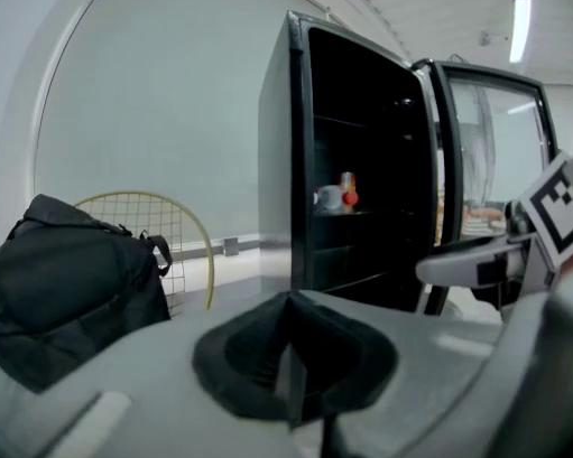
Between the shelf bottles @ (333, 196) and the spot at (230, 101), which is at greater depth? The spot at (230, 101).
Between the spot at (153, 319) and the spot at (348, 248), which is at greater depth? The spot at (348, 248).
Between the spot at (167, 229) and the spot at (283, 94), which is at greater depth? The spot at (167, 229).
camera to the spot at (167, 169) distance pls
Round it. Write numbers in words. Twenty-three inches.
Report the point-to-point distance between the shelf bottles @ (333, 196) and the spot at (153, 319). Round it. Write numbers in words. Nineteen inches.
